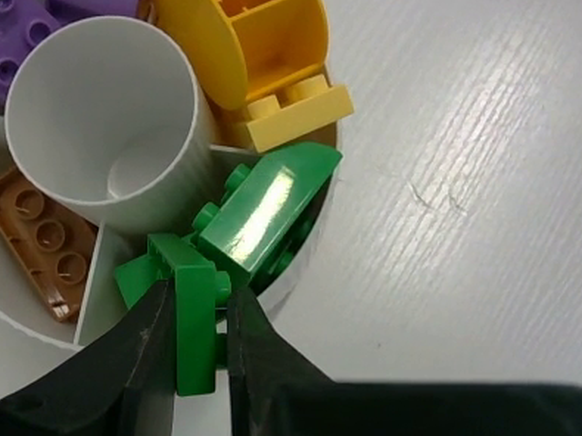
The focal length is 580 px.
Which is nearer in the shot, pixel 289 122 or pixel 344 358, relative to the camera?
pixel 289 122

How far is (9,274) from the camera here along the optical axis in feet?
0.678

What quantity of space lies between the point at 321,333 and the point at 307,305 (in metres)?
0.015

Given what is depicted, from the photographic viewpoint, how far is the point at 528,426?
34mm

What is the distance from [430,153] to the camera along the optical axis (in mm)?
287

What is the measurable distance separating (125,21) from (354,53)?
15.2cm

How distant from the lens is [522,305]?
0.270 m

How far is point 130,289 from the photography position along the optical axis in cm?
17.9

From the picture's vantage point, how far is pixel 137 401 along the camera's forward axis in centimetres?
8.0

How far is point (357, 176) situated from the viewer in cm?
28.5

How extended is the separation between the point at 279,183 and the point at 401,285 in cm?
12.6

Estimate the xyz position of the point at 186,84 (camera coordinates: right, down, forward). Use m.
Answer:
(-0.034, -0.043, 0.185)

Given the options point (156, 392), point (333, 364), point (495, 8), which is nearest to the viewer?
point (156, 392)

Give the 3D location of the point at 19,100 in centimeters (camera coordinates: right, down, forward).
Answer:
(-8.5, -3.7, 17.3)

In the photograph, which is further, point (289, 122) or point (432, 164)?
point (432, 164)

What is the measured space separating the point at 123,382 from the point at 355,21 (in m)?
0.259

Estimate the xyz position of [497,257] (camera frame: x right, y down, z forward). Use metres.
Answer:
(0.094, 0.018, 0.275)

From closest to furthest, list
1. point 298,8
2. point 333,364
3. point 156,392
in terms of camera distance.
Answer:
point 156,392 < point 298,8 < point 333,364

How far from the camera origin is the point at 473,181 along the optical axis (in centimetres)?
28.3

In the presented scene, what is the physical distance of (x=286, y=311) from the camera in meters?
0.273

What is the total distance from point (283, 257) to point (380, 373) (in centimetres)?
11.5

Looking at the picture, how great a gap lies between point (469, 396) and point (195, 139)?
142 mm

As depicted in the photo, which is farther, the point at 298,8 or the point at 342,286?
the point at 342,286
